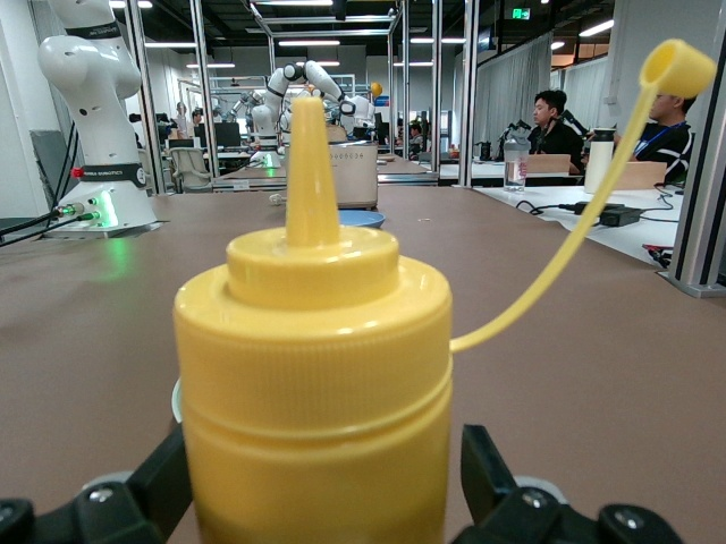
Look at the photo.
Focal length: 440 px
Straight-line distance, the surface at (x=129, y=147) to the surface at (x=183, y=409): 1053 millimeters.
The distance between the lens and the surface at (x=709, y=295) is 536 millimeters.
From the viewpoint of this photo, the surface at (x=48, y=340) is 455 millimeters away.
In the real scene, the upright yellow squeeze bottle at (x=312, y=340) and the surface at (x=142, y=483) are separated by 70 millimeters, point to point.
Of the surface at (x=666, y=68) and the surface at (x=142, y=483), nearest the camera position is the surface at (x=666, y=68).
